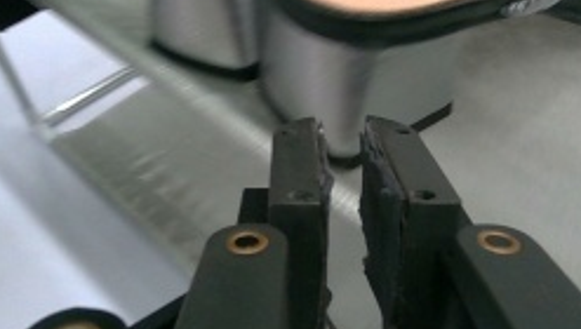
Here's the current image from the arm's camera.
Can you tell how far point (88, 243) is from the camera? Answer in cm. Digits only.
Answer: 35.8
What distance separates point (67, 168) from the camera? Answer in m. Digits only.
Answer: 0.400
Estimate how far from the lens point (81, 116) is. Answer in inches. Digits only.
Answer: 17.0
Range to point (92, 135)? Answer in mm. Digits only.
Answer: 416
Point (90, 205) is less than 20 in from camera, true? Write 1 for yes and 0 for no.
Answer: 1
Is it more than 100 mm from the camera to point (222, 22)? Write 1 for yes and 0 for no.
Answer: 1
